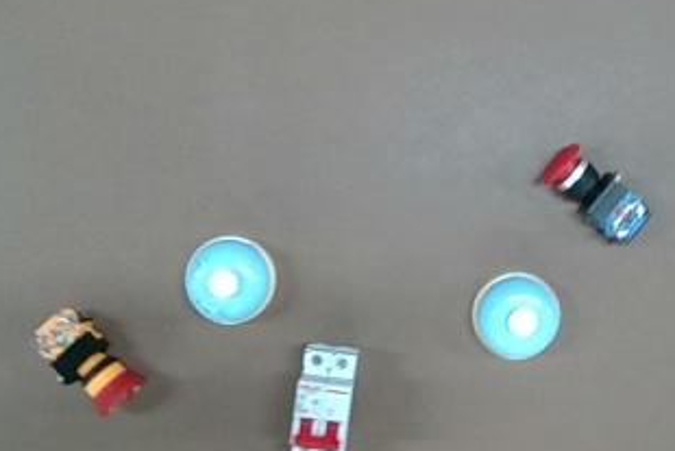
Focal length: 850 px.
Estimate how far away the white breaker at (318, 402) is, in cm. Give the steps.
Physical size ~ 3.5 cm
Opposite edges: (297, 400), (349, 406)
Apparent size = sqrt((349 - 297)**2 + (406 - 400)**2) = 52 px
Depth = focal length * physical size / apparent size = 850 * 3.5 / 52 = 57.2 cm
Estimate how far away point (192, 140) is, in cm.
62.3
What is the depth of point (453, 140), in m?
0.63
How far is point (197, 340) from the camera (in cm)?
62.1
